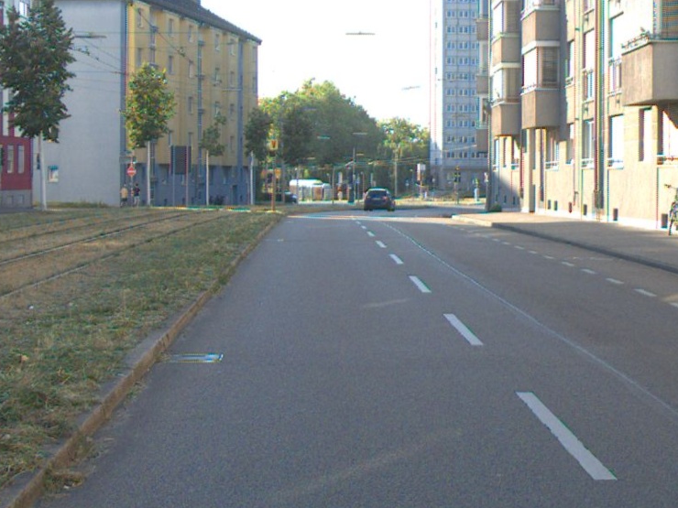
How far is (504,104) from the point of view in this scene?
6272 cm

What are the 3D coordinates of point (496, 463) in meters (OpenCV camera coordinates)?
(0.84, 1.06, 7.90)

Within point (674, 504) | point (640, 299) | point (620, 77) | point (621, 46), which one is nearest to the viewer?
point (674, 504)

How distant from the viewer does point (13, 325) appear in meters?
14.2

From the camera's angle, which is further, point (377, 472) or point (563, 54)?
point (563, 54)

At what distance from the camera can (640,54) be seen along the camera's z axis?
34.8m

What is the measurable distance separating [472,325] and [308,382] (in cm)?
447

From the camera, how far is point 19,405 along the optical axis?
8.36 metres

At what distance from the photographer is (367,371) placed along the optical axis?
11.5 metres

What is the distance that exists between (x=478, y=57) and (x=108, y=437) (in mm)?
70566

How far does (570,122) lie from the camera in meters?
50.6

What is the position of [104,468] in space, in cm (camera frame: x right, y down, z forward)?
(-121, 106, 780)

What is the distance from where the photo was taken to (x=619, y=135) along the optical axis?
4214cm

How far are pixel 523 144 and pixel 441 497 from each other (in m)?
55.7

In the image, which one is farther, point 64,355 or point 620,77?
point 620,77

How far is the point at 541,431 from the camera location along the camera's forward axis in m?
8.89

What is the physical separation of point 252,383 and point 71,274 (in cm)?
1143

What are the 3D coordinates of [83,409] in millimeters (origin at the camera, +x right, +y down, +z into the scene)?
(-1515, 879, 8913)

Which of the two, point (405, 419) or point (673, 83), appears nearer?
point (405, 419)

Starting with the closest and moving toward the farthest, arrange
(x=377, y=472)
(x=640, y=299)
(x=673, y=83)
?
1. (x=377, y=472)
2. (x=640, y=299)
3. (x=673, y=83)

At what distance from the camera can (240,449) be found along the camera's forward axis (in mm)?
8298

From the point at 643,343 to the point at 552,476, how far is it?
6064mm

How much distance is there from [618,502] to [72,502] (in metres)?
2.55
